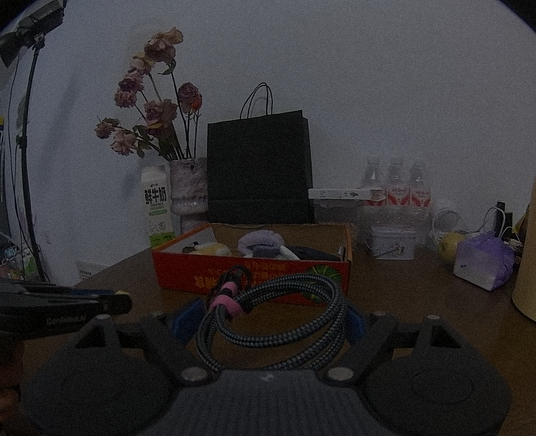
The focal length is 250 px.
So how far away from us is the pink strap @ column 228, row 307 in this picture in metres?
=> approximately 0.139 meters
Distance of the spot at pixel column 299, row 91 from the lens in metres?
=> approximately 0.578 meters
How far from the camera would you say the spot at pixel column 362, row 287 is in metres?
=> approximately 0.390 meters
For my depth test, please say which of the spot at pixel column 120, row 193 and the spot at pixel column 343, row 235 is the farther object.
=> the spot at pixel column 120, row 193
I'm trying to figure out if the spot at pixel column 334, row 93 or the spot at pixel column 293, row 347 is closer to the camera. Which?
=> the spot at pixel column 293, row 347
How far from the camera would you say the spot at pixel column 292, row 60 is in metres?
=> approximately 0.554 meters
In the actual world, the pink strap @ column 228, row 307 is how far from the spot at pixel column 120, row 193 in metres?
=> approximately 0.930 meters
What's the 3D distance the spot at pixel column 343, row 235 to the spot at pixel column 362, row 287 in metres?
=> approximately 0.158 meters
